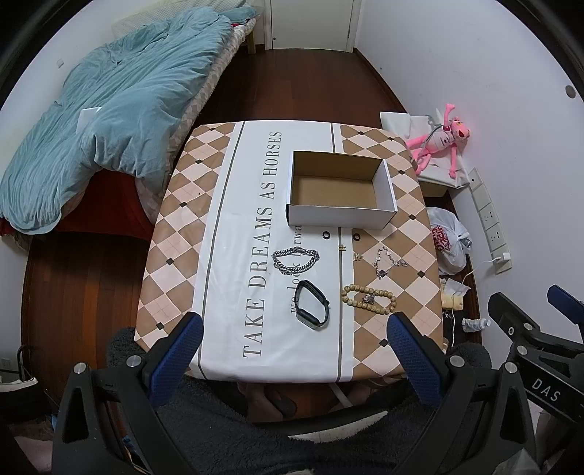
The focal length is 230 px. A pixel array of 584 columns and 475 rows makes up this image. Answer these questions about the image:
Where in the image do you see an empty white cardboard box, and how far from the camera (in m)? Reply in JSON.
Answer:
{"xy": [341, 189], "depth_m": 0.431}

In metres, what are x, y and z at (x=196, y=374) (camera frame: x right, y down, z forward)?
(-0.164, 0.213, 0.310)

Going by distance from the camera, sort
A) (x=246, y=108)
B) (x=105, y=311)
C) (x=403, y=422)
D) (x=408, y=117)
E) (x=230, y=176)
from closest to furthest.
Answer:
1. (x=403, y=422)
2. (x=230, y=176)
3. (x=105, y=311)
4. (x=408, y=117)
5. (x=246, y=108)

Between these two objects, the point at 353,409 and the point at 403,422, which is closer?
the point at 403,422

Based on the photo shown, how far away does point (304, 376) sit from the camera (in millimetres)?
310

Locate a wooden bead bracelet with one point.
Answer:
(369,300)

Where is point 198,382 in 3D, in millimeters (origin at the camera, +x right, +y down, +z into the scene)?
(-165, 231, 311)

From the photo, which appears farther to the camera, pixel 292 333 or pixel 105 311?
pixel 105 311

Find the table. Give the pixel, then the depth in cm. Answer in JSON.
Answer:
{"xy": [190, 233], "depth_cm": 39.2}

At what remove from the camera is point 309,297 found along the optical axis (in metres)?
0.357

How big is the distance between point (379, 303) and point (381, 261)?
0.078 meters

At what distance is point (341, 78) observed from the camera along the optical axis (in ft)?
4.610

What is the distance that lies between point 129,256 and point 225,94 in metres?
1.257

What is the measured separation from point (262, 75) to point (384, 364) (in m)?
1.952

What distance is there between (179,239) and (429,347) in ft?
1.381

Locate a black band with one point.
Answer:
(311, 305)

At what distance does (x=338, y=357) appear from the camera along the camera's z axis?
32.1 cm

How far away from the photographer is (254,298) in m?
0.353

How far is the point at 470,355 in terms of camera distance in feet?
1.112

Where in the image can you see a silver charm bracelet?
[387,259]

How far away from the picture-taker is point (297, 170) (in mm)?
428

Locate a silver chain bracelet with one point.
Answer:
[296, 259]

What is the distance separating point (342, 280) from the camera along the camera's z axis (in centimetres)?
36.8
